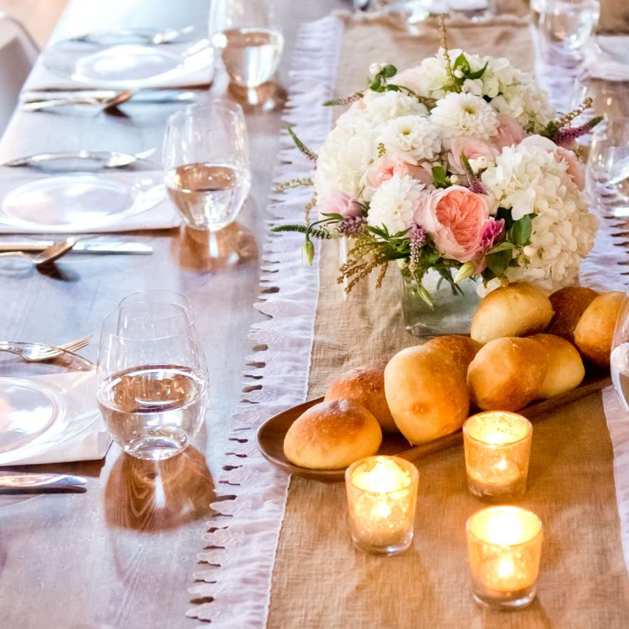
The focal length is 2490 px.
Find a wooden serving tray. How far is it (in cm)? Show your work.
Location: (395, 439)
Endpoints: (265, 453), (609, 382)
Size in pixels = sqrt((609 - 265)**2 + (453 - 382)**2) = 351 px
Physical size ~ 31.9 cm
Distance = focal length * physical size / size in pixels = 2490 * 31.9 / 351 = 226.3 cm
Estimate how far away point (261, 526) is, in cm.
214.4
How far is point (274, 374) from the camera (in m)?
2.381
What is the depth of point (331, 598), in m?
2.062
